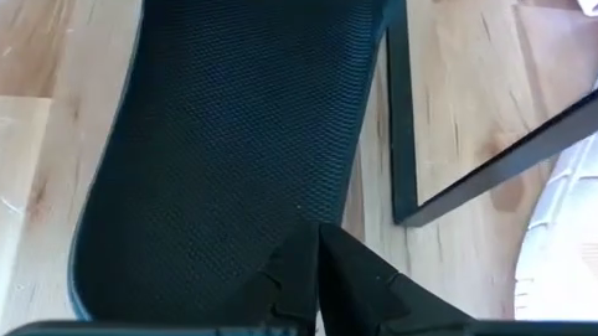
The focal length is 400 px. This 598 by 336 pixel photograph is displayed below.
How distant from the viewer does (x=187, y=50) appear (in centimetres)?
15.4

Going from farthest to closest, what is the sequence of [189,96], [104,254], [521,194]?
[521,194] > [189,96] > [104,254]

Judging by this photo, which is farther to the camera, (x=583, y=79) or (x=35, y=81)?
(x=583, y=79)

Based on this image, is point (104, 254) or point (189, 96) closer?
point (104, 254)

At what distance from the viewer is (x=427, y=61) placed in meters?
0.202

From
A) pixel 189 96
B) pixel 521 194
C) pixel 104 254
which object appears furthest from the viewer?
pixel 521 194

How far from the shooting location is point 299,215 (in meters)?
0.138

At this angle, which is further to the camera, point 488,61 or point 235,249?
point 488,61

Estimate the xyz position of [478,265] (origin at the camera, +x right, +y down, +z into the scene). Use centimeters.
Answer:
(7.4, 4.1, 16.8)

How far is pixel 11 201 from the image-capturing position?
150 millimetres

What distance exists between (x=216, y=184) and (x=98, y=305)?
52mm

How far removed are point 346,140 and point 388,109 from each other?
0.049 meters

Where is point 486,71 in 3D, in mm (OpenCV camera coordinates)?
(94, -49, 204)

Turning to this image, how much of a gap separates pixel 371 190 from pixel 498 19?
0.411 feet

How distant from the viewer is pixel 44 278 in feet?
0.467

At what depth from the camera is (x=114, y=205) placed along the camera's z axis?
13.0cm

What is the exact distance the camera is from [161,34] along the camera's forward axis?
0.155 metres

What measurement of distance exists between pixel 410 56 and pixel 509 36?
59 mm

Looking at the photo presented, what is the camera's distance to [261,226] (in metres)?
0.134

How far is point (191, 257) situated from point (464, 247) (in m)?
0.113

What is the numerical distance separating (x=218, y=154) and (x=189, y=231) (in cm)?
2.9

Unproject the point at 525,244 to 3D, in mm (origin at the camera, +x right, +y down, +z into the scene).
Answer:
(95, 32, 170)

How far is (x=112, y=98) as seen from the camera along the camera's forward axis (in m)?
0.171
